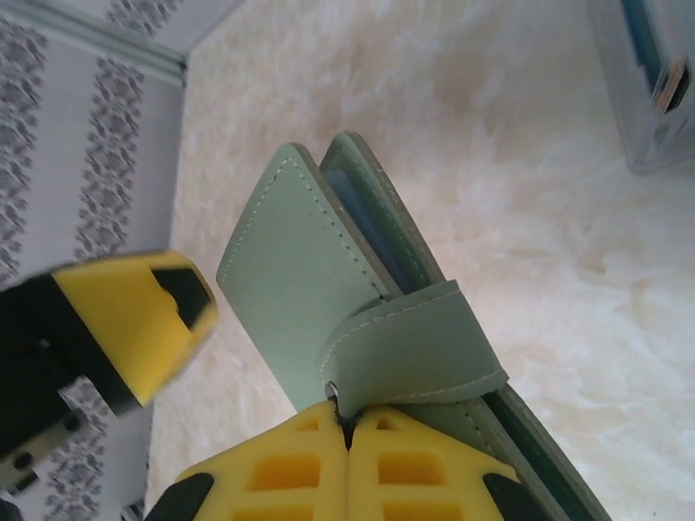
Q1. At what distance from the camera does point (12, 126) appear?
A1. 23.0 in.

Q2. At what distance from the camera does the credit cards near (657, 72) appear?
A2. 5.8 in.

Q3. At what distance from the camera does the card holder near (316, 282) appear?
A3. 3.8 in.

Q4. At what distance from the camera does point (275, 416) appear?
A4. 15.3 in.

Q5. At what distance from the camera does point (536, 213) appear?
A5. 9.0 in.

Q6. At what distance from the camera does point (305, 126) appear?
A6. 15.6 in.

